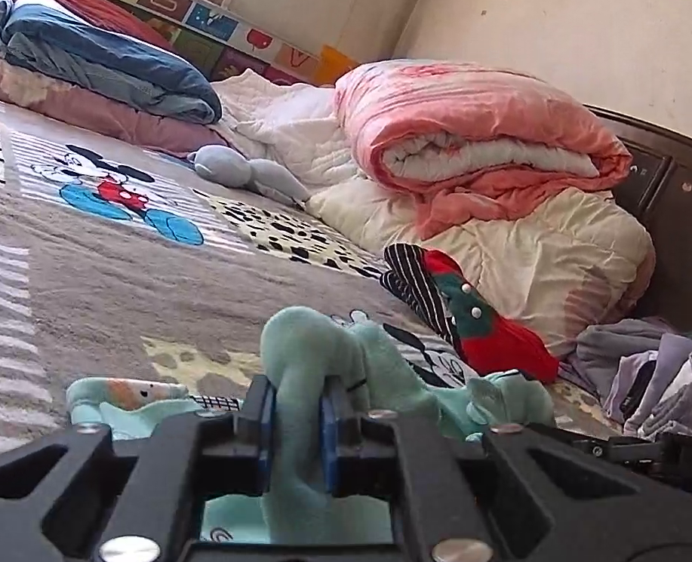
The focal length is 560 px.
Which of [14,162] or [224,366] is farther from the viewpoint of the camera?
[14,162]

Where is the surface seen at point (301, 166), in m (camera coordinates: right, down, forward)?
(-0.109, -0.285, 1.379)

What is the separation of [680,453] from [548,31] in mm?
1725

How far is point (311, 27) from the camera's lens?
188.2cm

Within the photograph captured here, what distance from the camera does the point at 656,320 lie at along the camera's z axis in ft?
3.496

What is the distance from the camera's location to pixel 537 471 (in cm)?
8.2

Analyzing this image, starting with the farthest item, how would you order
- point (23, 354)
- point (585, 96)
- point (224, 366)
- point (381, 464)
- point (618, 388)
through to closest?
1. point (585, 96)
2. point (618, 388)
3. point (224, 366)
4. point (23, 354)
5. point (381, 464)

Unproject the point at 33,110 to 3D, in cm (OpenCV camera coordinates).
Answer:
(-64.2, -35.1, 99.8)

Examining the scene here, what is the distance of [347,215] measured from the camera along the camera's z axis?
1.163 metres

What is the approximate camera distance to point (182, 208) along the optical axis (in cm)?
79.2

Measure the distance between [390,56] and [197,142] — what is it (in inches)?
45.52

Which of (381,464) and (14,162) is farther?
(14,162)

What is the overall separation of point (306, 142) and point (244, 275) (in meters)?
0.840

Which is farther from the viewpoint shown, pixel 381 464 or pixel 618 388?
pixel 618 388

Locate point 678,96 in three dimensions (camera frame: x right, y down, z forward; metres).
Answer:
(0.903, -0.477, 1.264)

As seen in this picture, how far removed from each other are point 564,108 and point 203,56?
1135 millimetres

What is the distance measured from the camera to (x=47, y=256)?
1.367 feet

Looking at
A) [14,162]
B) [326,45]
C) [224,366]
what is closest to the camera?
[224,366]

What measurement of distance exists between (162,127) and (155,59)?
0.589ft

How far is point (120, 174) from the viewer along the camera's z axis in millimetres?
822

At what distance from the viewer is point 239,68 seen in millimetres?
1768

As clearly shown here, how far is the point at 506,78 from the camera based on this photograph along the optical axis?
116.2cm

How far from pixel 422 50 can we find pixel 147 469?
2150 millimetres
